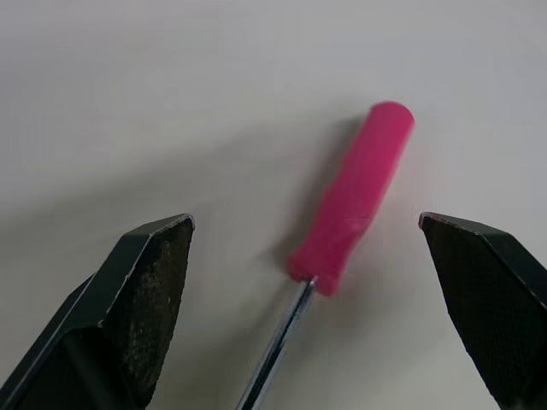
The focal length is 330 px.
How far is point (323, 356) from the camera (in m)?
0.10
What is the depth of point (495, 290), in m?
0.07
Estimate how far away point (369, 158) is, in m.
0.13
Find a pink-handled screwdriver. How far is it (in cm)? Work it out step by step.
Pixel: (352, 197)
Opposite edges: (299, 247), (342, 269)
Size in pixels = √((342 - 299)² + (269 - 247)²) = 48 px
Physical size ≈ 1.7 cm
Distance = focal length × physical size / size in pixels = 330 × 1.7 / 48 = 11.7 cm
